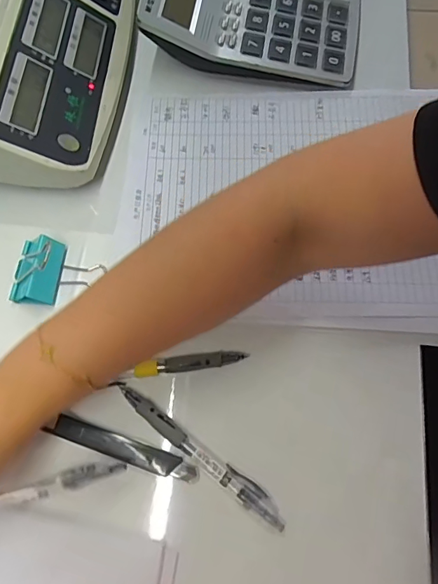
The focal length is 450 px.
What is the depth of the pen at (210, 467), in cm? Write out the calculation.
Opposite edges: (117, 382), (284, 526)
Real size parallel to the image plane: about 15.2 cm
Size in the image = sqrt((284 - 117)^2 + (526 - 382)^2) = 221 px
Depth = focal length * real size / size in the image = 450 * 15.2 / 221 = 31.0 cm
